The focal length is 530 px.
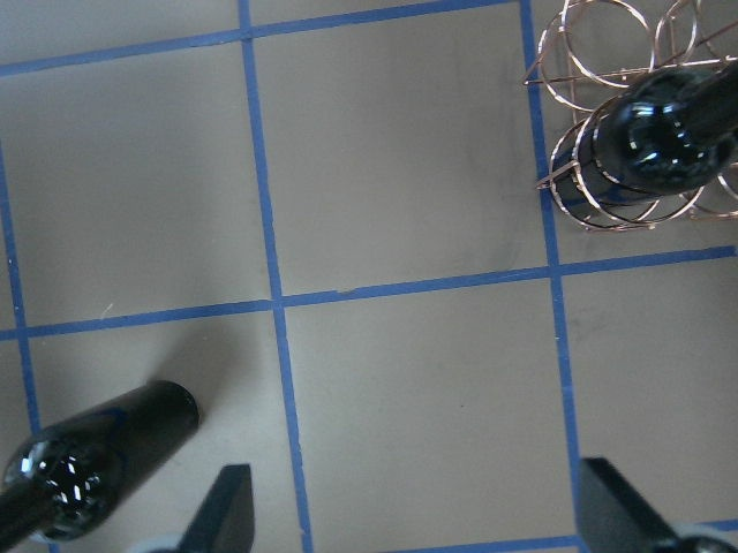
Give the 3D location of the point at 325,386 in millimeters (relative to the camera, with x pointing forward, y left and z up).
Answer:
(477, 45, -102)

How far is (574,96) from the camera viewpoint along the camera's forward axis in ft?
1.487

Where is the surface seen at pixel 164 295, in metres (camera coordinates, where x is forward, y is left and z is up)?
(0.481, 0.191, -0.021)

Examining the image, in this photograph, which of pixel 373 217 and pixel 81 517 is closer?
pixel 81 517

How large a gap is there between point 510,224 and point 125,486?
35.4 centimetres

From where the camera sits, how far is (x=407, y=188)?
465 mm

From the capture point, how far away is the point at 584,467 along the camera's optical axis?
14.1 cm

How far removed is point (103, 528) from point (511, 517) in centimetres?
37.6

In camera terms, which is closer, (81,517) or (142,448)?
(81,517)

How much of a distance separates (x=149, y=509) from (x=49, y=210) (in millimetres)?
290

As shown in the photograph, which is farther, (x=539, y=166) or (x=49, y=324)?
(x=49, y=324)

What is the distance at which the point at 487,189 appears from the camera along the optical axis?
0.462 metres

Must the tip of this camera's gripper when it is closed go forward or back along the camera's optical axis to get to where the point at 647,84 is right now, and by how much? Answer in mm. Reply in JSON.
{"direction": "forward", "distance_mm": 133}

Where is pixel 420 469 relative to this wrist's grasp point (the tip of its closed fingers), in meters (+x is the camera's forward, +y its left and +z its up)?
(0.316, -0.029, -0.116)

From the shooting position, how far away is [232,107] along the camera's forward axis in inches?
18.52

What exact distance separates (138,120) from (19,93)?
4.54 inches

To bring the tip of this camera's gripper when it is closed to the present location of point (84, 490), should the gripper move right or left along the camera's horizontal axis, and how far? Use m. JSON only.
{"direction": "left", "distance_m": 0.188}

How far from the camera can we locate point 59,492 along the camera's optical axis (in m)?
0.313

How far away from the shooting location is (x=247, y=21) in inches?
18.37

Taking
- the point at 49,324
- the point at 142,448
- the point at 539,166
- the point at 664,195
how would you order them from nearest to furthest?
the point at 664,195
the point at 142,448
the point at 539,166
the point at 49,324

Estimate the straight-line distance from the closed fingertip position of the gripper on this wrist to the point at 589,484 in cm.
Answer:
5.0

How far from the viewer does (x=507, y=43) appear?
0.455 meters

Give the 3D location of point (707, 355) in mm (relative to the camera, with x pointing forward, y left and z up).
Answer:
(457, -285, -71)

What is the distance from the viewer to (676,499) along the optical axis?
0.464 m

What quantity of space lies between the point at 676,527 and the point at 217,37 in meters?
0.591

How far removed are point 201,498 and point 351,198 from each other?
30.6 cm

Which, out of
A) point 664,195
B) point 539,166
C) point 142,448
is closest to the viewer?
point 664,195
